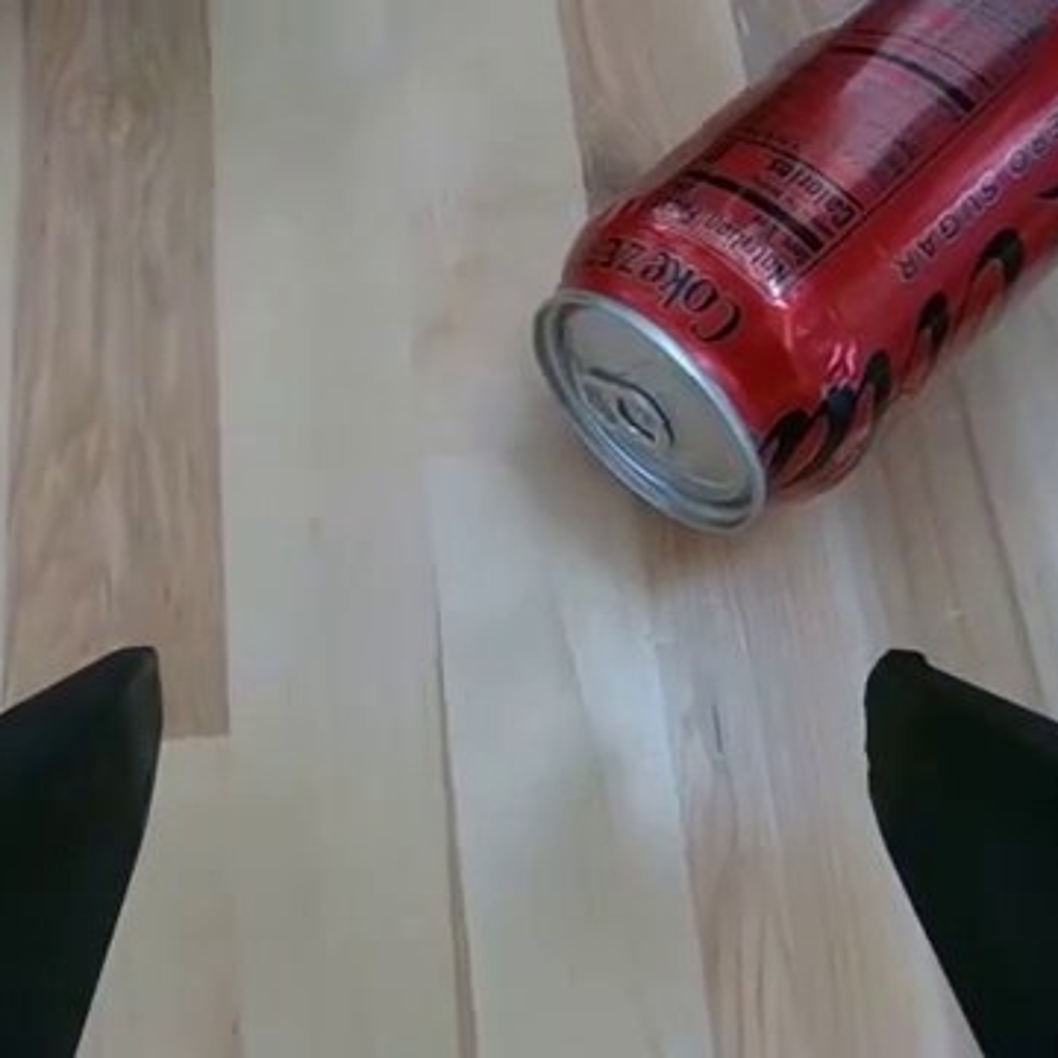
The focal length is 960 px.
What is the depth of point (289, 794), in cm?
18.5
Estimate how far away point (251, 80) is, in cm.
22.9
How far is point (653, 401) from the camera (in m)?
0.16
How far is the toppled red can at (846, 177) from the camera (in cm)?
16.2
